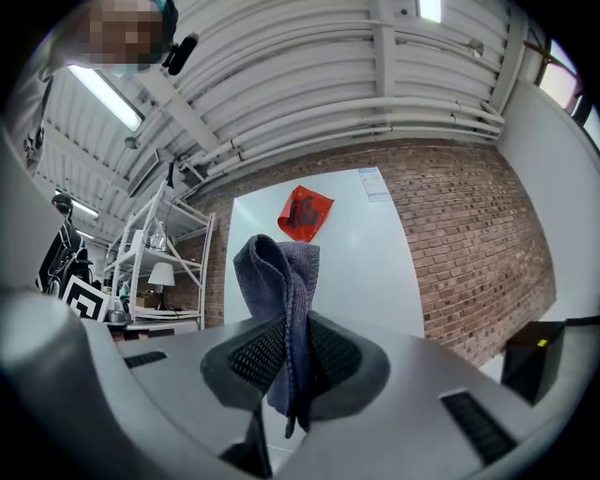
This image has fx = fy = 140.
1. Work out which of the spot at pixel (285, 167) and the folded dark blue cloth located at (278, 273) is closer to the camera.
the folded dark blue cloth located at (278, 273)
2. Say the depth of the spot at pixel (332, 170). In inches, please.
47.3 inches
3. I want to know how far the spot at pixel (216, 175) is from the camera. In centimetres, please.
142.7 centimetres
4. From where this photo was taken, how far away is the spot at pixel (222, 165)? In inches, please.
52.4 inches
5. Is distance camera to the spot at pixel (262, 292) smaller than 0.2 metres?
yes
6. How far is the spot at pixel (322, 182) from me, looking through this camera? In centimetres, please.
41.5 centimetres
